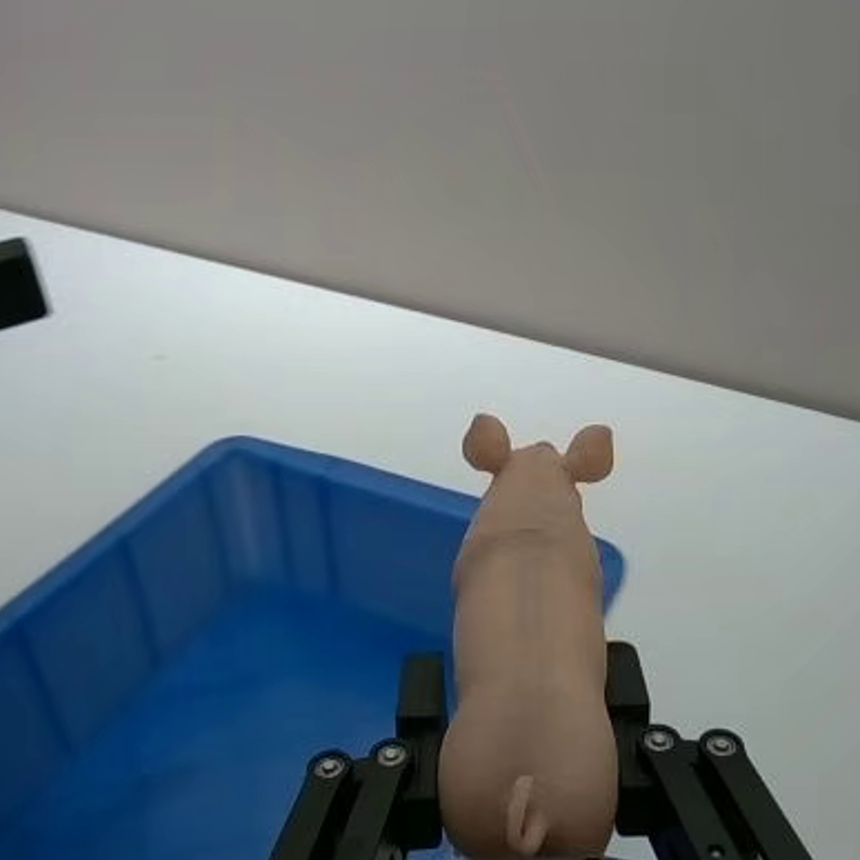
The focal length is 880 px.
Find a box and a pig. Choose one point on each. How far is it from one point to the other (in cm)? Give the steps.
Box: pixel (341, 494), depth ≈ 34.7 cm
Pig: pixel (523, 630), depth ≈ 14.9 cm
Gap across the image ≈ 6.7 cm
Depth gap = 34.7 − 14.9 = 19.8 cm
Total distance = √(gap across the image² + depth gap²) = √(6.7² + 19.8²) = 20.9 cm
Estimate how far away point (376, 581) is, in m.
0.364
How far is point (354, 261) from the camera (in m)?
0.626
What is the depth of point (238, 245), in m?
0.663
